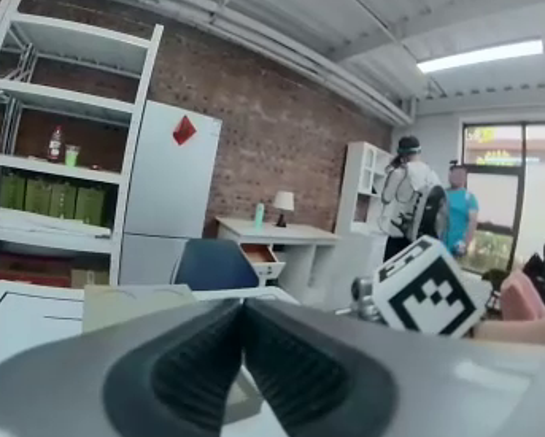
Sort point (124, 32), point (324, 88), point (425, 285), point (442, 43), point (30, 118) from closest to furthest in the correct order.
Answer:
1. point (425, 285)
2. point (30, 118)
3. point (124, 32)
4. point (442, 43)
5. point (324, 88)

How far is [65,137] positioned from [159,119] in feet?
3.03

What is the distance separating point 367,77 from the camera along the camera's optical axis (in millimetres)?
2955

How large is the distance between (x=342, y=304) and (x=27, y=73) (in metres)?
3.81

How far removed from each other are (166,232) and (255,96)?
1.65 meters

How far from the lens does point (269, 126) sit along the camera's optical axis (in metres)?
2.42

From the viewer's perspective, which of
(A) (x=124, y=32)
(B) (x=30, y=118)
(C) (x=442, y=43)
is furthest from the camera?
(C) (x=442, y=43)

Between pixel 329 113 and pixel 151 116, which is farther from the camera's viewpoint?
pixel 329 113

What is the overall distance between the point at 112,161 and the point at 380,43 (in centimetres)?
278.2

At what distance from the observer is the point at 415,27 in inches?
65.08

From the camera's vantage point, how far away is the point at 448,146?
10.556ft

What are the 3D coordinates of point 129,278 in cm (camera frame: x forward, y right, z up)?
(138.3, -90.6, -41.9)

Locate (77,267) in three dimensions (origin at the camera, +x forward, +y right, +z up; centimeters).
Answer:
(131.9, -130.5, -38.6)

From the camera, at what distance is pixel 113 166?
1650 millimetres

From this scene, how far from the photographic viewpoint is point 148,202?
1.35 metres

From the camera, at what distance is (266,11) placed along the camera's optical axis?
74.15 inches

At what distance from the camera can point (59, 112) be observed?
1276 millimetres

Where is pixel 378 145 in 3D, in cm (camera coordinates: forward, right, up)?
(367.4, 174.7, 113.3)

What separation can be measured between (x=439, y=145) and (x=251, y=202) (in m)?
3.08

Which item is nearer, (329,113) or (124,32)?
(124,32)

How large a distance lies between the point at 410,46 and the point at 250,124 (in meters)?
2.01

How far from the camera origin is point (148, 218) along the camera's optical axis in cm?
137.1

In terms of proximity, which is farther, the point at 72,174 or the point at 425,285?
the point at 72,174
